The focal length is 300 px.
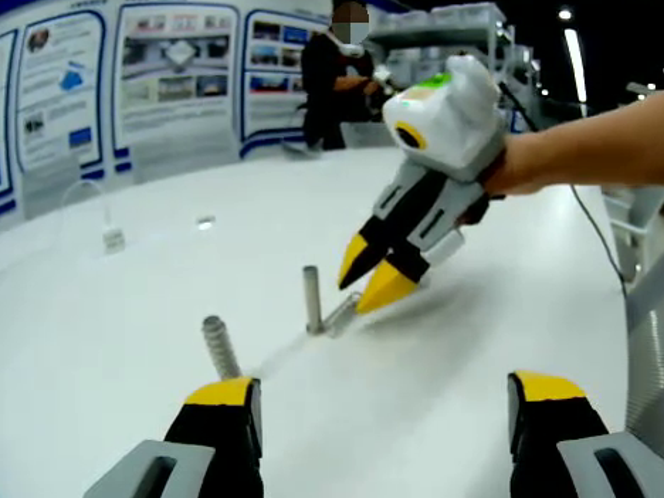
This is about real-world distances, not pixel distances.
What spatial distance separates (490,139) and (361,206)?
0.382 metres

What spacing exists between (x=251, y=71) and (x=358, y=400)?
7.896 feet

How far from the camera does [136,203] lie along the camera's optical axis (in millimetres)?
626

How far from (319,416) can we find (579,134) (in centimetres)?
27.8

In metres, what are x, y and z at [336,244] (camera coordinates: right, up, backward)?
(0.006, 0.006, -0.398)

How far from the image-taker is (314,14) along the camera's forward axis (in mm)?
2081

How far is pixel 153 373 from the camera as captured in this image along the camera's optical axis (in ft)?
0.623

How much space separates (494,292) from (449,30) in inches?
103.48

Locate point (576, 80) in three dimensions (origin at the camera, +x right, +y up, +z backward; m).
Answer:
(3.655, 2.637, -2.934)

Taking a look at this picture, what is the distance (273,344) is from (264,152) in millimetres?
2324

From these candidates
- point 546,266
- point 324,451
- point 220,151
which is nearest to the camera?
point 324,451

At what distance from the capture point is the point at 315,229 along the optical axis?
0.449m

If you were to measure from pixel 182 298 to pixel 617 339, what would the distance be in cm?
43.3

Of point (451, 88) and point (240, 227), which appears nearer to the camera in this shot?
point (451, 88)

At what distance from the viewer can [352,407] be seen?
0.172 m

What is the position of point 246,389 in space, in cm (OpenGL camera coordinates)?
(-3.3, -5.1, -10.0)

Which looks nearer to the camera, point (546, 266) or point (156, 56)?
point (546, 266)

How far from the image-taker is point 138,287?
29.8 cm

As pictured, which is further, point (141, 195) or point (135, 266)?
point (141, 195)

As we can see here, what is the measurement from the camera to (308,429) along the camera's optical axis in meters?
0.158

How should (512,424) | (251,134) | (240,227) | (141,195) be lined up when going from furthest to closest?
(251,134)
(141,195)
(240,227)
(512,424)

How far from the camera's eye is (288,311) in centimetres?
26.8

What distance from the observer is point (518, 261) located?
33.5cm
